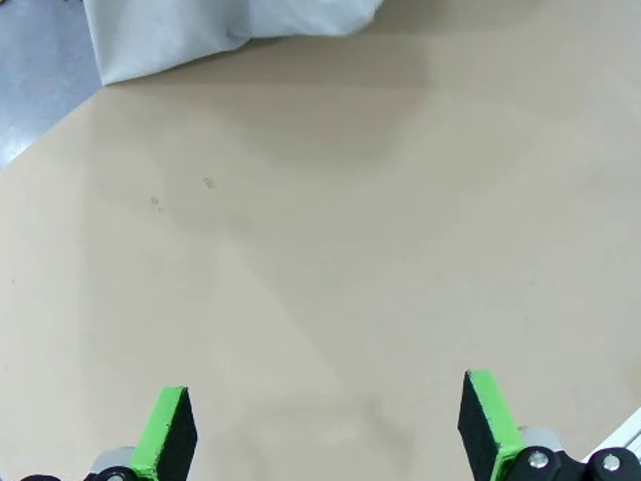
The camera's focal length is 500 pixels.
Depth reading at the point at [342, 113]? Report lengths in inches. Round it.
18

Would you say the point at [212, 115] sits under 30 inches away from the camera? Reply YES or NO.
YES

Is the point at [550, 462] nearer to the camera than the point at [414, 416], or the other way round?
point at [550, 462]

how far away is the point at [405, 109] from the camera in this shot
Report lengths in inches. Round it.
18

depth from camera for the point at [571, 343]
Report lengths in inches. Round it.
15

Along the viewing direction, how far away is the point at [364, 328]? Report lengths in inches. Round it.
16

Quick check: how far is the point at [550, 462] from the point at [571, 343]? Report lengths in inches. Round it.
13

